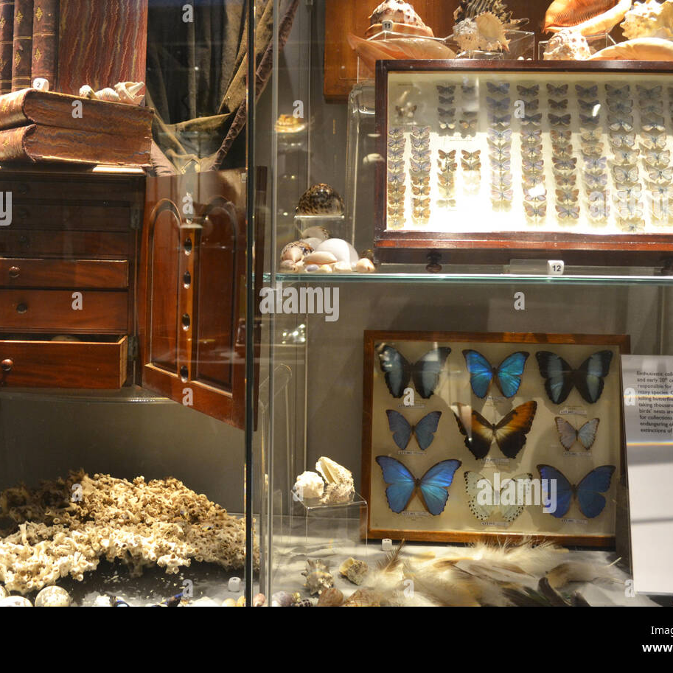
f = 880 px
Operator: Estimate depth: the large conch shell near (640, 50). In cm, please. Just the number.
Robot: 122
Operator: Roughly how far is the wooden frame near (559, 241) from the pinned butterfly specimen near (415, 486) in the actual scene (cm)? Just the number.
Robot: 41
